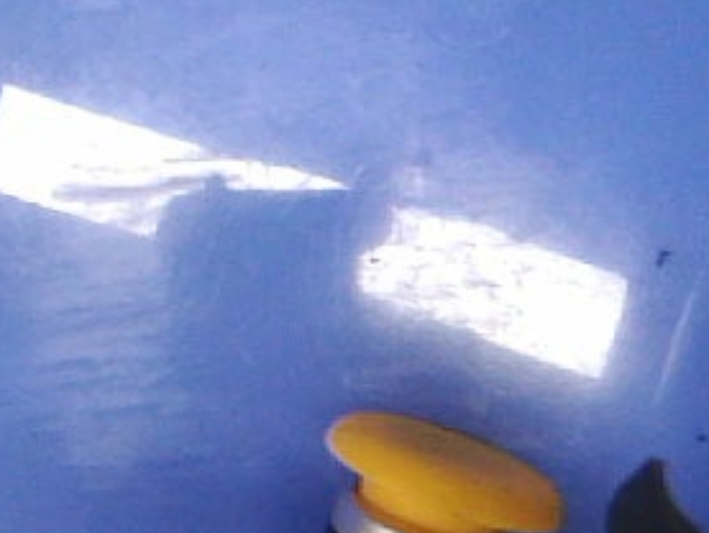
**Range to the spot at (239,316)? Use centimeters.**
21.8 cm

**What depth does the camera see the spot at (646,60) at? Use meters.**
0.220 m

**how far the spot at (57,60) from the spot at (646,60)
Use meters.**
0.100 m

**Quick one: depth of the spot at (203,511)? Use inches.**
8.6 in

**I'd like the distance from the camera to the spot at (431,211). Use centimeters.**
21.9 cm

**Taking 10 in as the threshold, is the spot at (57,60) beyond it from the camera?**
No

